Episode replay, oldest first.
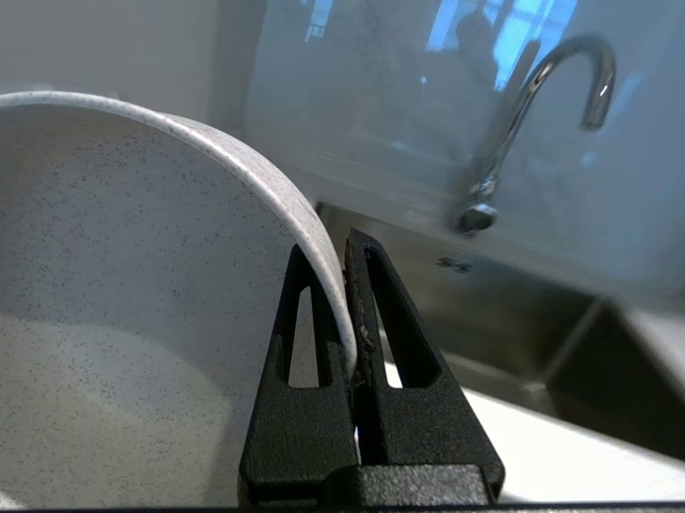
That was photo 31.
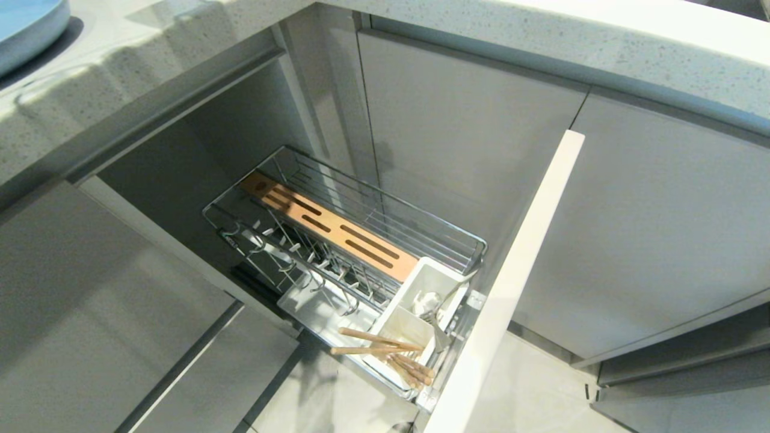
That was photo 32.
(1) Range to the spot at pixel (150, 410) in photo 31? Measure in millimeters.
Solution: The spot at pixel (150, 410) in photo 31 appears at a camera distance of 159 mm.
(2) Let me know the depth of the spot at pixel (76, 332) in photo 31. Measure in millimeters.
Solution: The range from the camera to the spot at pixel (76, 332) in photo 31 is 154 mm.
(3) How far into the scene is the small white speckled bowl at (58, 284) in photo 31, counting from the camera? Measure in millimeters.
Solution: The distance between the camera and the small white speckled bowl at (58, 284) in photo 31 comes out to 147 mm.
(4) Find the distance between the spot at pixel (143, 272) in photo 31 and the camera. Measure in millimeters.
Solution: The spot at pixel (143, 272) in photo 31 lies at roughly 153 mm from the camera.
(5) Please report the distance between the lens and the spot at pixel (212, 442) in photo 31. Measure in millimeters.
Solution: Relative to the camera, the spot at pixel (212, 442) in photo 31 sits at a depth of 156 mm.
